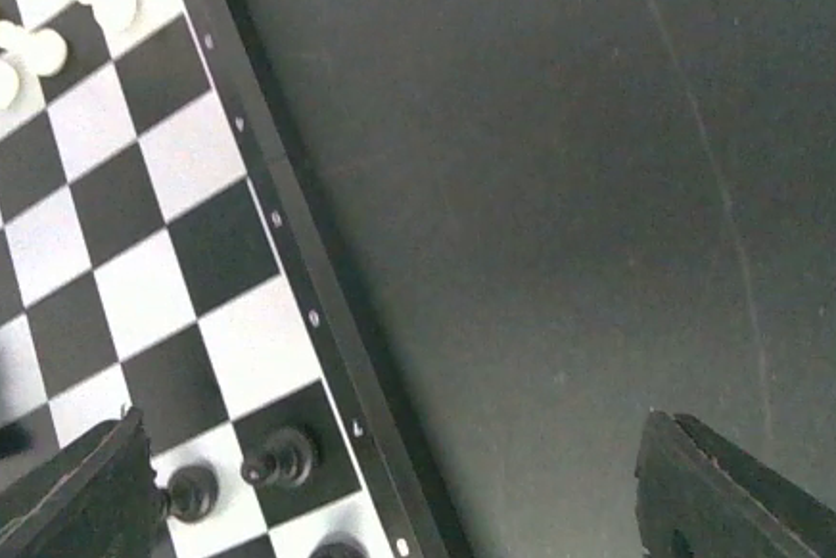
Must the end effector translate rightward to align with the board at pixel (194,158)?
No.
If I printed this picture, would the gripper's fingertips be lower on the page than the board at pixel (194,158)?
Yes.
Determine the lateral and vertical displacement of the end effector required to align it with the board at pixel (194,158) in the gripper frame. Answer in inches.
Left by 2.4 in / down by 0.8 in.
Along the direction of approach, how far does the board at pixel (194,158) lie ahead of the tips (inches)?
Approx. 5.7 in.
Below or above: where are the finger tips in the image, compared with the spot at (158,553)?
Above.
